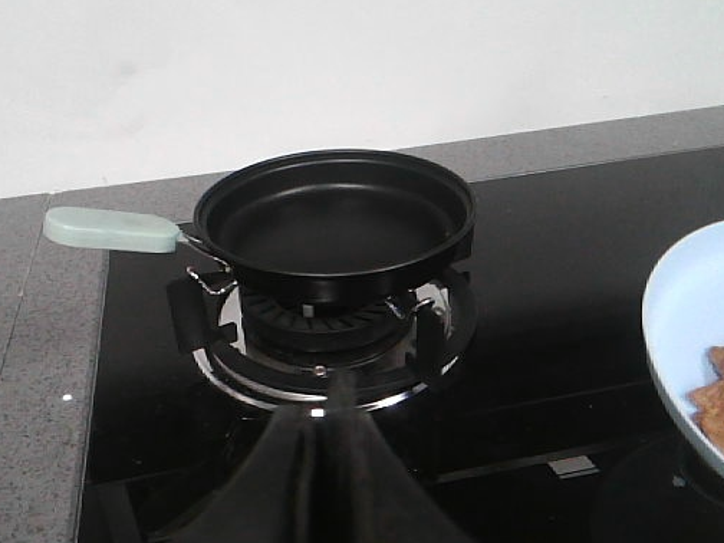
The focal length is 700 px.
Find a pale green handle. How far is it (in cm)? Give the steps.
Location: (109, 230)
Endpoints: (44, 224), (183, 236)
Apparent size = sqrt((183 - 44)^2 + (236 - 224)^2) = 140 px
Real size: about 6.5 cm
Distance from the camera = focal length * real size / apparent size = 700 * 6.5 / 140 = 32.5 cm
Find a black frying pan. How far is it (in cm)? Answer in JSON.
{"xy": [335, 229], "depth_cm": 44.7}
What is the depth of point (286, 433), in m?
0.11
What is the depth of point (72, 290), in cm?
51.6
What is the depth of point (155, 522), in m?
0.34
